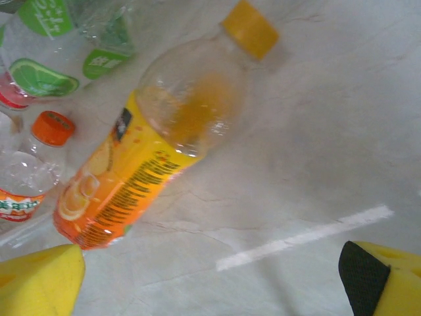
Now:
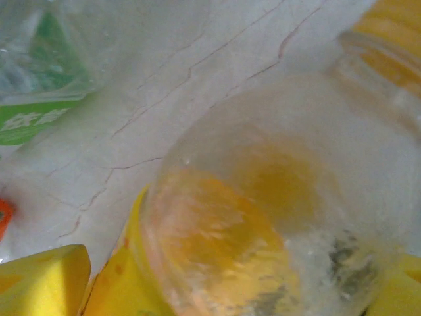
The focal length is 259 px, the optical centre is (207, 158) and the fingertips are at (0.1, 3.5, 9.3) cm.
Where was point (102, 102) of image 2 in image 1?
[138, 62]
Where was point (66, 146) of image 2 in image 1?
[113, 87]
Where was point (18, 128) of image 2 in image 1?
[95, 66]
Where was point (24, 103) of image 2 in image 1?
[104, 50]
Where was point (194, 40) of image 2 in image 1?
[191, 30]
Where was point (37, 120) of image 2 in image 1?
[105, 63]
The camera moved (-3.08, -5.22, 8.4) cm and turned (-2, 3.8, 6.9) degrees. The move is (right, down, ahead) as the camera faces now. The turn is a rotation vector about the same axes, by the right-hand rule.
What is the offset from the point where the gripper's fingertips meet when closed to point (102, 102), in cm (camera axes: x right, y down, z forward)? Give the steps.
Match in image 1: (138, 62)
Lens distortion: small
Corrected for the turn = (138, 62) rotated by (2, -3.8, -6.9) degrees = (106, 60)
Disparity in y = 60 − 102 = -42 px
Pixels from centre = 60 − 158 = -98 px
Depth = (focal length × move down − pixels from centre × move ahead) ÷ disparity = (259 × (-5.22) − (-98) × 8.4) ÷ (-42) = (-1351.98 − (-823.2)) ÷ (-42) = -528.78 ÷ (-42) = 12.6 cm
Right of the camera = (x − centre x) × depth ÷ focal length = (102 − 207) × 12.6 ÷ 259 = -5.1 cm
Down from the camera = (y − centre y) × depth ÷ focal length = (102 − 158) × 12.6 ÷ 259 = -2.7 cm
From the fingertips = (right, down, depth) − fingertips = (-5.1, -2.7, 12.6) − (0.1, 3.5, 9.3) = (-5.2, -6.2, 3.3) cm
If I closed now, would that point be between the fingertips? no
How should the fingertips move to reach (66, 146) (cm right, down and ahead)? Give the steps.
Match in image 1: (113, 87)
Lens distortion: small
Corrected for the turn = (113, 87) rotated by (2, -3.8, -6.9) degrees = (83, 88)
Disparity in y = 88 − 146 = -58 px
Pixels from centre = 88 − 158 = -70 px
Depth = (focal length × move down − pixels from centre × move ahead) ÷ disparity = (259 × (-5.22) − (-70) × 8.4) ÷ (-58) = (-1351.98 − (-588)) ÷ (-58) = -763.98 ÷ (-58) = 13.2 cm
Right of the camera = (x − centre x) × depth ÷ focal length = (66 − 207) × 13.2 ÷ 259 = -7.2 cm
Down from the camera = (y − centre y) × depth ÷ focal length = (146 − 158) × 13.2 ÷ 259 = -0.6 cm
From the fingertips = (right, down, depth) − fingertips = (-7.2, -0.6, 13.2) − (0.1, 3.5, 9.3) = (-7.3, -4.1, 3.9) cm
If I closed now, would that point be between the fingertips? no
